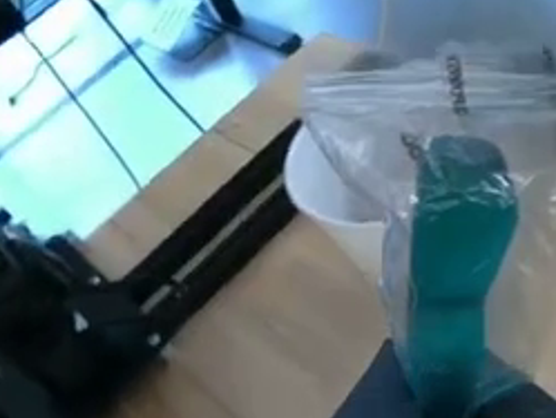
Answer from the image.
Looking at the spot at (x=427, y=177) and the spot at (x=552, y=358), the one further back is the spot at (x=552, y=358).
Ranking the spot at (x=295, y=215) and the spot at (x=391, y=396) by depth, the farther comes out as the spot at (x=295, y=215).
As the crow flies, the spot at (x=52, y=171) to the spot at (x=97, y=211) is 36.1 centimeters.
